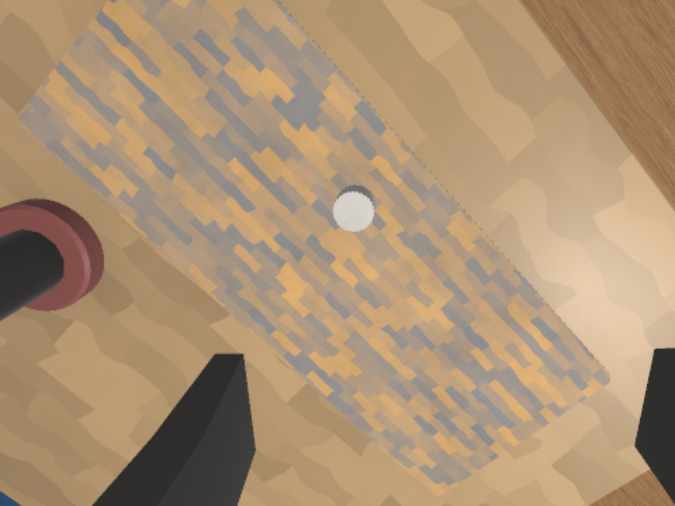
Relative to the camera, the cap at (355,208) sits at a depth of 35.6 cm.
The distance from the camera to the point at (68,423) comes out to 48.5 cm.
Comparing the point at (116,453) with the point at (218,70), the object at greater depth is the point at (116,453).
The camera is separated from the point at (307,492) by 48.6 cm.
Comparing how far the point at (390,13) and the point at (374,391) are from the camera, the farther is the point at (374,391).
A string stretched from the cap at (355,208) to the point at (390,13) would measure 13.7 cm.
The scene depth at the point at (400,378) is 42.8 cm.
